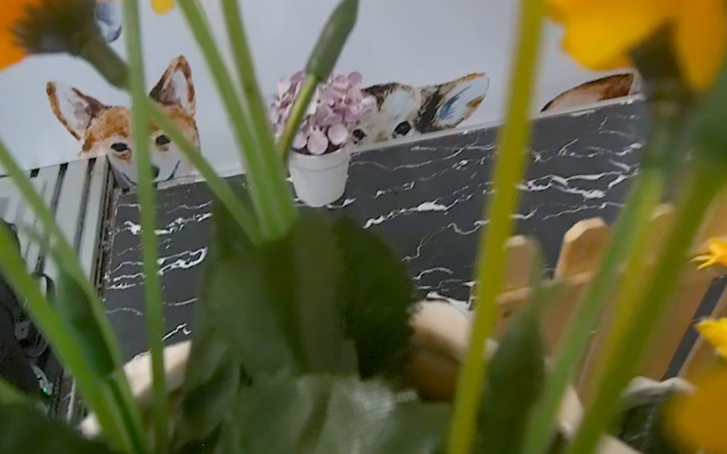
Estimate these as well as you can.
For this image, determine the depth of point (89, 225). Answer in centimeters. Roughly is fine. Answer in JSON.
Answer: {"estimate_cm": 51}
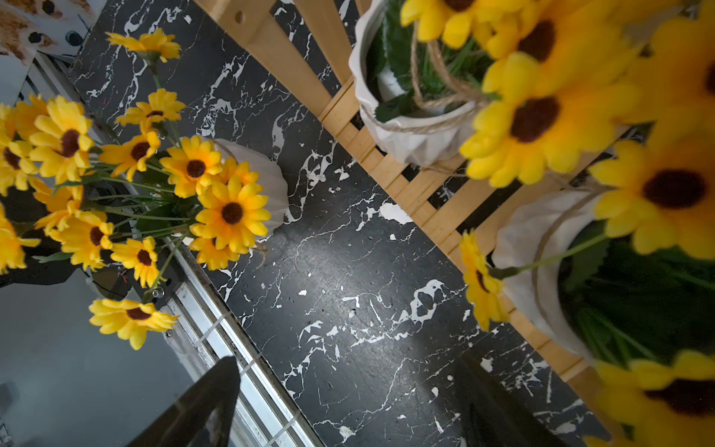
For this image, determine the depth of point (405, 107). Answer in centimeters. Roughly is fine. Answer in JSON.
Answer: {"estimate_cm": 13}
